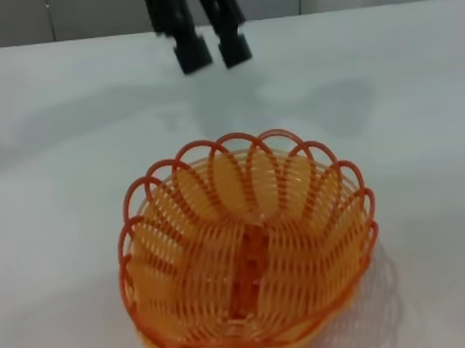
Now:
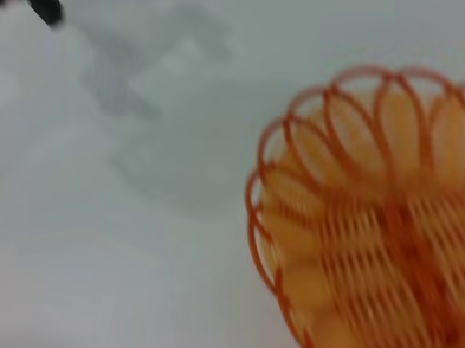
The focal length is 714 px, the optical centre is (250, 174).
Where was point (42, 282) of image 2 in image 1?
out of view
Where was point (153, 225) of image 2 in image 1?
out of view
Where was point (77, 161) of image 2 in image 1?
[43, 294]
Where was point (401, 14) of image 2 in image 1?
[388, 227]
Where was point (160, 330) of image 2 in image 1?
out of view
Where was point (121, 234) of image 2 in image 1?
out of view
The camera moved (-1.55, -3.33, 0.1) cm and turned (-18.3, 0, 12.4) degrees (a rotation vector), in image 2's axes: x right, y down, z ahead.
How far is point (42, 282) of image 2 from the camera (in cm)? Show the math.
In image 1: out of view, so can't triangulate
Depth by eye ≈ 38.3 cm
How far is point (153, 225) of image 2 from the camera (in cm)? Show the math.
In image 1: out of view, so can't triangulate
Depth by eye ≈ 39.3 cm
